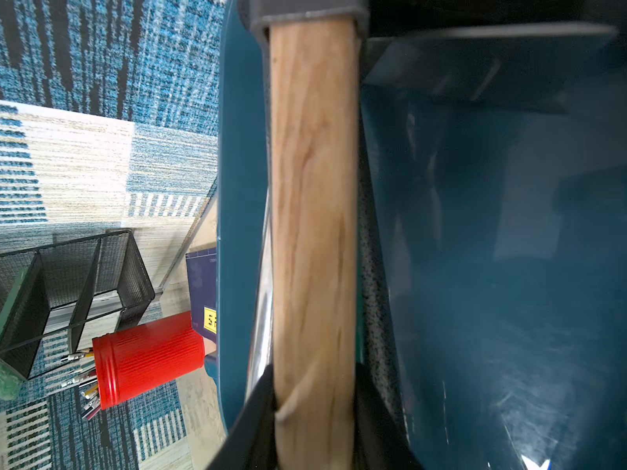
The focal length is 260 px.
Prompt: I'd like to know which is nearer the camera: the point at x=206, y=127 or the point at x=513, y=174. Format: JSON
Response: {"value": "point at x=513, y=174"}

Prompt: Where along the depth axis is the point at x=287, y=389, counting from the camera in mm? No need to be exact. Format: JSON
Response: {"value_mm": 74}

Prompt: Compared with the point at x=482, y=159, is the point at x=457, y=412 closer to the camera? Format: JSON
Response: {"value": false}

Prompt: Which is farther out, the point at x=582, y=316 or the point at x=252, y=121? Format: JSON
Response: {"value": "point at x=252, y=121"}

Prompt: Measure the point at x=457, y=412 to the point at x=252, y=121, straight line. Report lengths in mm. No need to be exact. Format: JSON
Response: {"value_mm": 226}

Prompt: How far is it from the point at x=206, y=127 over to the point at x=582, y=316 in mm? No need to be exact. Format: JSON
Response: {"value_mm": 355}

